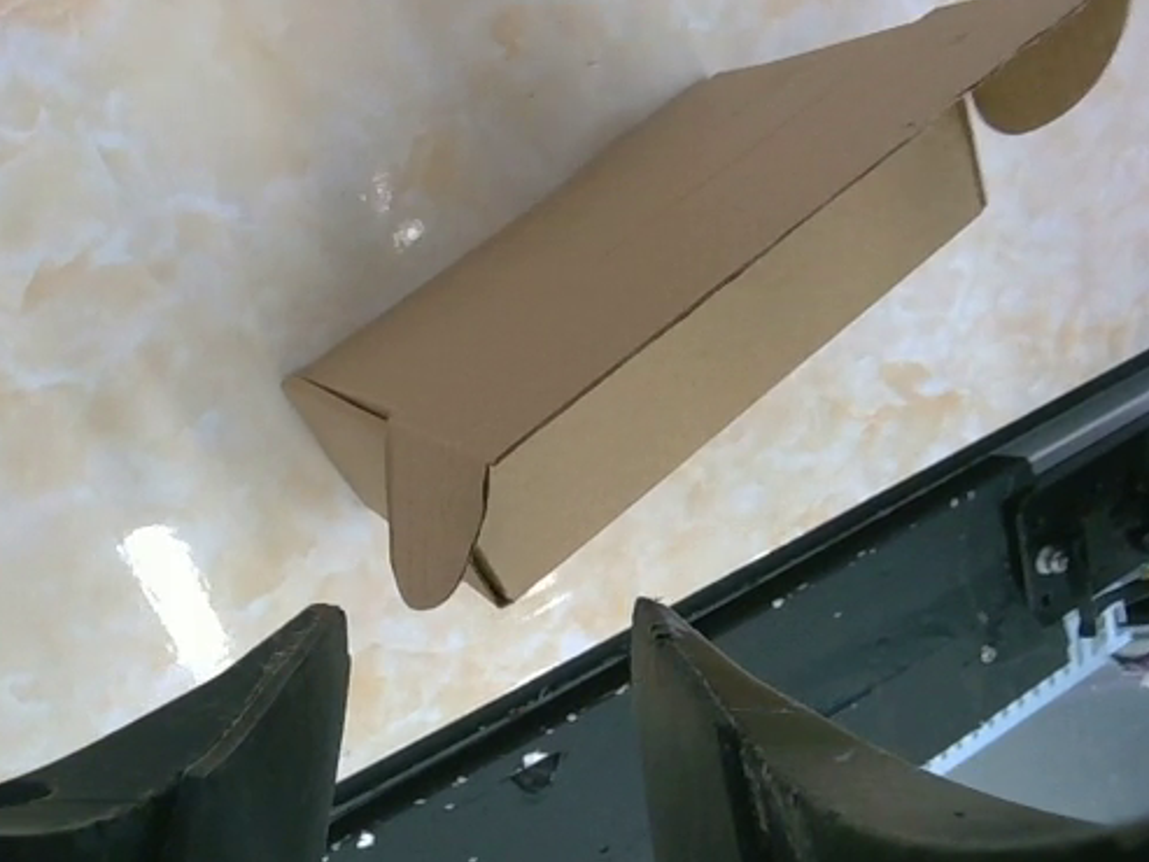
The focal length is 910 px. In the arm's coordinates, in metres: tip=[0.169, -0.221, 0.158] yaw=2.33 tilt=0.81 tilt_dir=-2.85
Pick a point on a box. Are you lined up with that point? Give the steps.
Box: at (532, 390)
Where the gripper would land if lowered straight down: (421, 584)
Gap right in the picture ≈ 0.020 m
Gap up in the picture ≈ 0.037 m
Picture right, in the arm's axes = (cos(yaw), sin(yaw)) = (cos(2.33), sin(2.33)) = (-0.688, 0.725)
Picture up, in the arm's axes = (-sin(yaw), cos(yaw)) = (-0.725, -0.688)
Move = gap right · picture right + gap up · picture up = 0.020 · (-0.688, 0.725) + 0.037 · (-0.725, -0.688) = (-0.041, -0.011) m
Target = tip + move = (0.169, -0.221) + (-0.041, -0.011) = (0.128, -0.232) m
Length of the move = √((-0.041)² + (-0.011)²) = 0.042 m
Lined up (within 0.02 m)? 0.042 ≥ 0.02, so no
